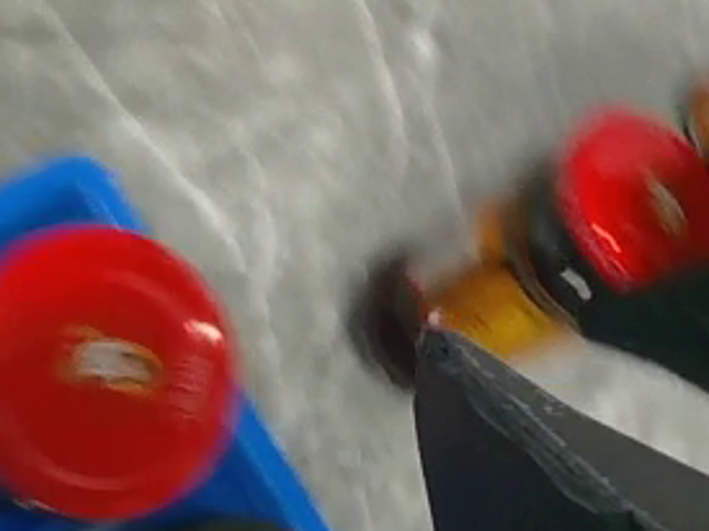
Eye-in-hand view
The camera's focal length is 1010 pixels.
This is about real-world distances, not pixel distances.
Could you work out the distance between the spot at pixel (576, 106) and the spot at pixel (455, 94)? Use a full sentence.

The straight-line distance between the spot at pixel (576, 106) and the spot at pixel (455, 94) is 74 millimetres.

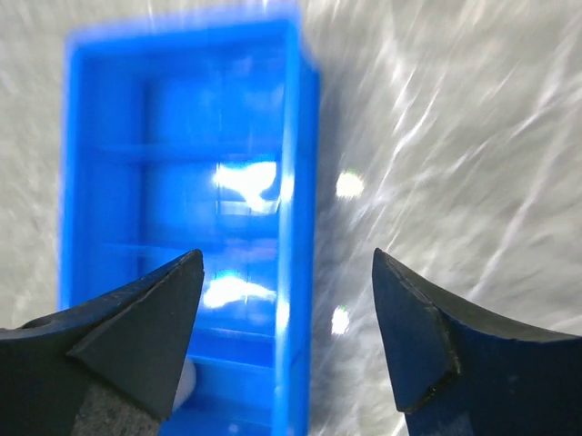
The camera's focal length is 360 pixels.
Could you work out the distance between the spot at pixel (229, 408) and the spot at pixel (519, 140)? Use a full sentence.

The straight-line distance between the spot at pixel (229, 408) and the spot at pixel (519, 140) is 345 millimetres.

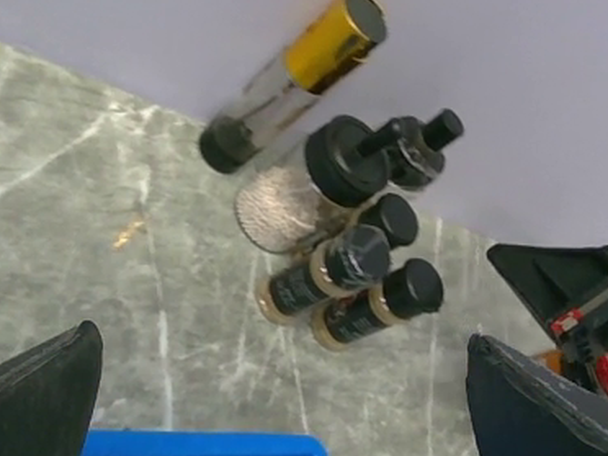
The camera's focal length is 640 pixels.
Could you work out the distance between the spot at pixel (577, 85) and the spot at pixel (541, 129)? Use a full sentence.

The straight-line distance between the spot at pixel (577, 85) and the spot at pixel (541, 129) is 58 millimetres.

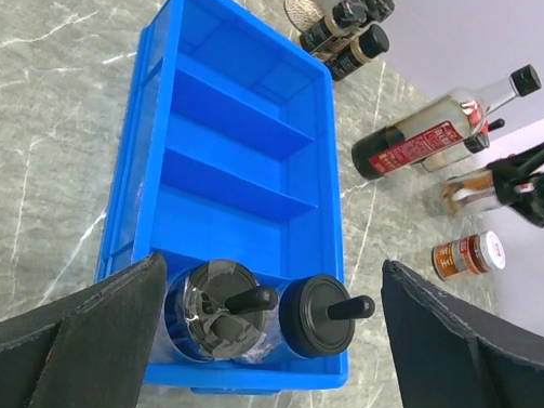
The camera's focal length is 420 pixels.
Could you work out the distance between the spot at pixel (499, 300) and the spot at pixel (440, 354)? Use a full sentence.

The straight-line distance between the spot at pixel (499, 300) and the spot at pixel (440, 354) is 857 millimetres.

